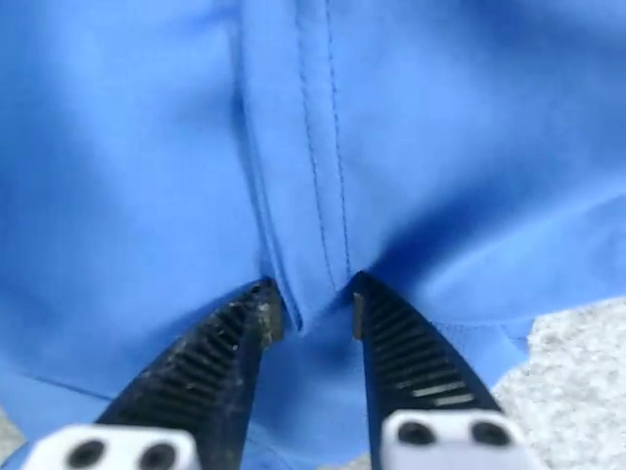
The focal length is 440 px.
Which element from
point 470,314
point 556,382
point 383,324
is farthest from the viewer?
point 556,382

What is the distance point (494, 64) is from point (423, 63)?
0.02m

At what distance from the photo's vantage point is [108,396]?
0.13 meters

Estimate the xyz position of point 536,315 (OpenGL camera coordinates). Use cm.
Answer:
(6.6, -2.5, -12.8)

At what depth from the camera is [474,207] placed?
11.3 cm

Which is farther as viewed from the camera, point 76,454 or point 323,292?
point 323,292

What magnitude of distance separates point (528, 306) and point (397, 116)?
0.07 metres

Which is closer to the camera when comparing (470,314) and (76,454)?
(76,454)

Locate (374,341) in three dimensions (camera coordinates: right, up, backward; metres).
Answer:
(0.015, -0.025, -0.100)

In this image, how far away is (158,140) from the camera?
10.6 centimetres

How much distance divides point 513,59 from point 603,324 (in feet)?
0.32

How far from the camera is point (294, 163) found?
0.11m

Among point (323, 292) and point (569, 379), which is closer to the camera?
point (323, 292)

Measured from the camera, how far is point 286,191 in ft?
0.36

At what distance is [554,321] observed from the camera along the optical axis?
0.14m

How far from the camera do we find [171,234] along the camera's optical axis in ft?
0.38

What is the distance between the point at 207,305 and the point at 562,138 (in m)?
0.10

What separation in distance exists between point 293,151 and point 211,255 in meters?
0.04

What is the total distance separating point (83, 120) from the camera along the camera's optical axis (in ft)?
0.33

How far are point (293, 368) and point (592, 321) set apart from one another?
9.9 centimetres

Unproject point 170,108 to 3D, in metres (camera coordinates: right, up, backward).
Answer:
(-0.032, 0.028, -0.104)

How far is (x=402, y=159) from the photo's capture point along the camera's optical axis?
11.0cm

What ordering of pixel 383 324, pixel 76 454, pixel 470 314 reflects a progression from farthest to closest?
pixel 470 314 > pixel 383 324 > pixel 76 454
